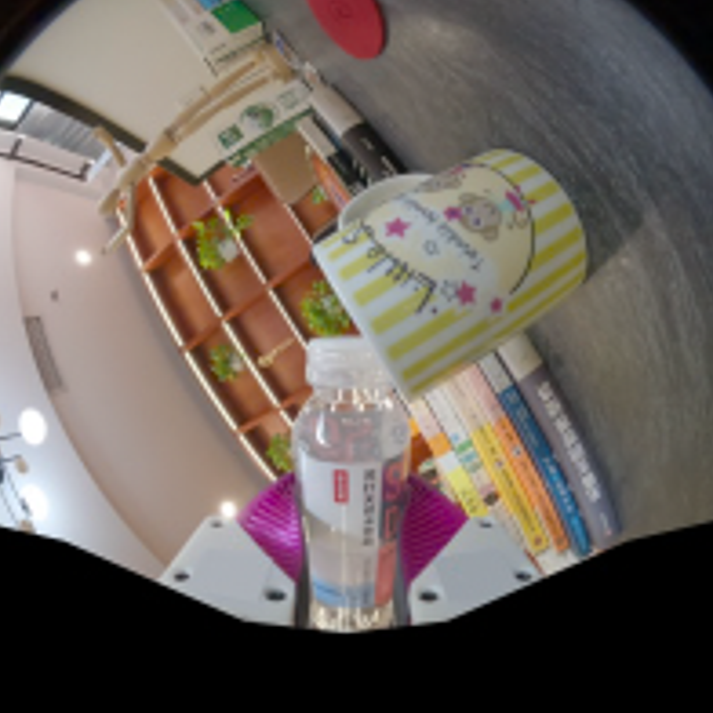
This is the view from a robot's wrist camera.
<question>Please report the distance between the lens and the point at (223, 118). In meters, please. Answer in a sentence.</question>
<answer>The point at (223, 118) is at a depth of 0.831 meters.</answer>
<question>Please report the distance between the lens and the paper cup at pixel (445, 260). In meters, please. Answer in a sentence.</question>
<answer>The paper cup at pixel (445, 260) is at a depth of 0.093 meters.</answer>
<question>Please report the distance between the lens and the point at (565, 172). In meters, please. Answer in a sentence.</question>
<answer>The point at (565, 172) is at a depth of 0.080 meters.</answer>
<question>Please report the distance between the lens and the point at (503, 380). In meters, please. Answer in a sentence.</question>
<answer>The point at (503, 380) is at a depth of 0.220 meters.</answer>
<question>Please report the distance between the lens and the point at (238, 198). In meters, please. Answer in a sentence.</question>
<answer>The point at (238, 198) is at a depth of 2.103 meters.</answer>
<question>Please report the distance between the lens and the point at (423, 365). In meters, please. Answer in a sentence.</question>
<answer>The point at (423, 365) is at a depth of 0.102 meters.</answer>
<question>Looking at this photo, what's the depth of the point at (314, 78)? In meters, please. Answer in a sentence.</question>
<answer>The camera sees the point at (314, 78) at a depth of 0.221 meters.</answer>
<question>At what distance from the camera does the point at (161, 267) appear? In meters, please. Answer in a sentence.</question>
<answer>In camera coordinates, the point at (161, 267) has a depth of 2.304 meters.</answer>
